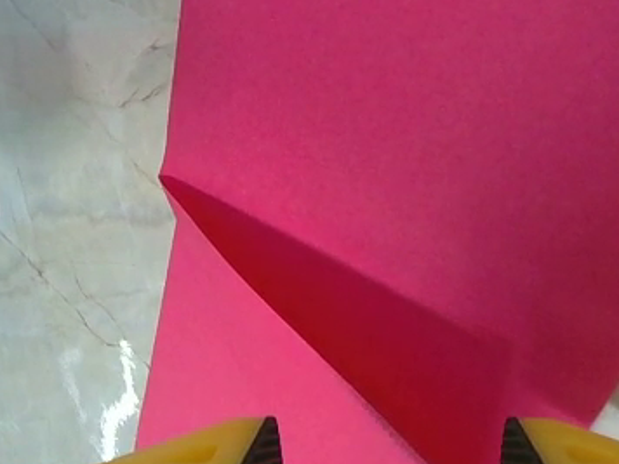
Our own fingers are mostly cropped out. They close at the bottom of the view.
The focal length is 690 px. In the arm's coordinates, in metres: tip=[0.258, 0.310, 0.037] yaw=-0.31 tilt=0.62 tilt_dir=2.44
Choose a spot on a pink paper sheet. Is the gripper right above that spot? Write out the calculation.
Pink paper sheet: pixel (503, 21)
Spot straight below the gripper: (476, 377)
Error right in the image ≈ 0.004 m
Error up in the image ≈ 0.057 m
Image right, in the arm's axes = (cos(yaw), sin(yaw)) = (cos(-0.31), sin(-0.31)) = (0.952, -0.305)
Image up, in the arm's axes = (-sin(yaw), cos(yaw)) = (0.305, 0.952)
Move = error right × image right + error up × image up = 0.004 × (0.952, -0.305) + 0.057 × (0.305, 0.952) = (0.021, 0.053) m
Goal = tip + move = (0.258, 0.310) + (0.021, 0.053) = (0.279, 0.363) m
Length of the move = √(0.021² + 0.053²) = 0.057 m
Lined up (within 0.02 m)? 0.057 ≥ 0.02, so no
